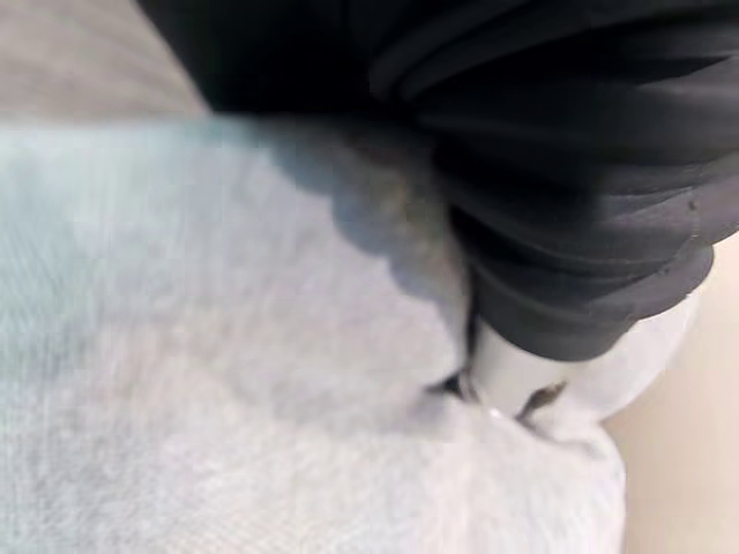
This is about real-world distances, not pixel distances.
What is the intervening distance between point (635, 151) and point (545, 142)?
0.047 ft

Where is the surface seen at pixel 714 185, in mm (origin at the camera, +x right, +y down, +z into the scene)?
(63, -21, 68)

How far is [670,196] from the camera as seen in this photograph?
0.07 meters

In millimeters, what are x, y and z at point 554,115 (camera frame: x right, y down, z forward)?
(31, -32, 64)

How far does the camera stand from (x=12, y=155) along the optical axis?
0.261 feet

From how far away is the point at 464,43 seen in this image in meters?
0.06

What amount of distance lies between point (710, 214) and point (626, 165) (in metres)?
0.02

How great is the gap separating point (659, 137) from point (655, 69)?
0.01 metres

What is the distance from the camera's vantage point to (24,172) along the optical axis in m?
0.08

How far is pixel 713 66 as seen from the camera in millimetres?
54

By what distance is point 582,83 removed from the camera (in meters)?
0.06

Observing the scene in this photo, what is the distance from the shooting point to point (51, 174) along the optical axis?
0.08 metres

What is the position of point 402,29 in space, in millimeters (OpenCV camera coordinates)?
(4, -49, 66)

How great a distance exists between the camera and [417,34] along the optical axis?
0.212 feet

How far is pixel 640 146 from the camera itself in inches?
2.40
